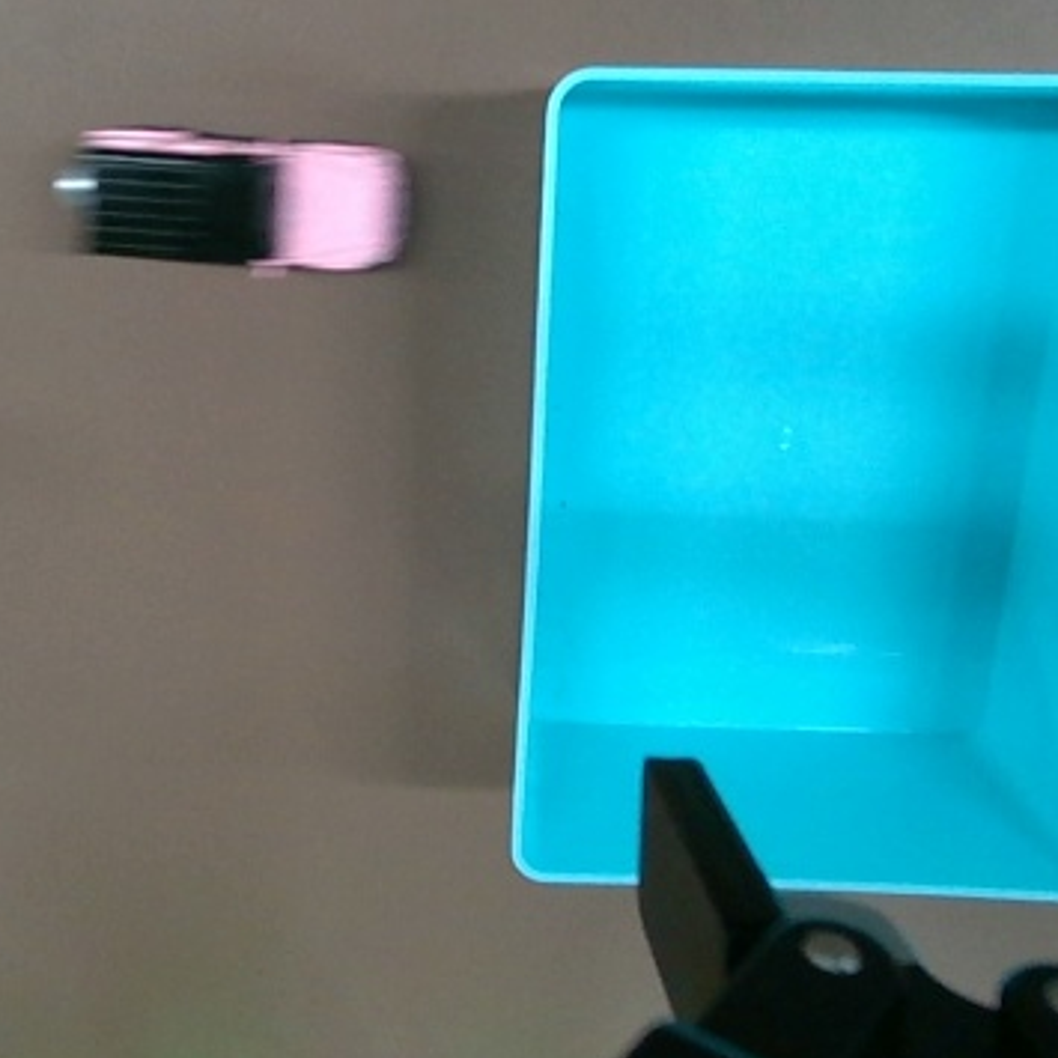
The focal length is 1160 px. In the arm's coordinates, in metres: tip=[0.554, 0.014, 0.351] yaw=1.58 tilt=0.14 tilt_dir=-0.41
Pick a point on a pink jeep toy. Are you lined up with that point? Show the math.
Pink jeep toy: pixel (230, 204)
Spot straight below the gripper: (402, 301)
Gap right in the image ≈ -0.064 m
Gap up in the image ≈ 0.051 m
Image right, in the arm's axes = (cos(yaw), sin(yaw)) = (cos(1.58), sin(1.58)) = (-0.009, 1.000)
Image up, in the arm's axes = (-sin(yaw), cos(yaw)) = (-1.000, -0.009)
Move = gap right · image right + gap up · image up = -0.064 · (-0.009, 1.000) + 0.051 · (-1.000, -0.009) = (-0.050, -0.064) m
New position = tip + move = (0.554, 0.014) + (-0.050, -0.064) = (0.504, -0.050) m
Distance to move = √((-0.050)² + (-0.064)²) = 0.081 m
Lined up (within 0.02 m)? 0.081 ≥ 0.02, so no
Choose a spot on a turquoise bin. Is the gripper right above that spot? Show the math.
Turquoise bin: pixel (830, 821)
Spot straight below the gripper: (402, 301)
Gap right in the image ≈ 0.178 m
Gap up in the image ≈ -0.204 m
Image right, in the arm's axes = (cos(yaw), sin(yaw)) = (cos(1.58), sin(1.58)) = (-0.009, 1.000)
Image up, in the arm's axes = (-sin(yaw), cos(yaw)) = (-1.000, -0.009)
Move = gap right · image right + gap up · image up = 0.178 · (-0.009, 1.000) + (-0.204) · (-1.000, -0.009) = (0.202, 0.180) m
New position = tip + move = (0.554, 0.014) + (0.202, 0.180) = (0.756, 0.194) m
Distance to move = √(0.202² + 0.180²) = 0.271 m
Lined up (within 0.02 m)? 0.271 ≥ 0.02, so no
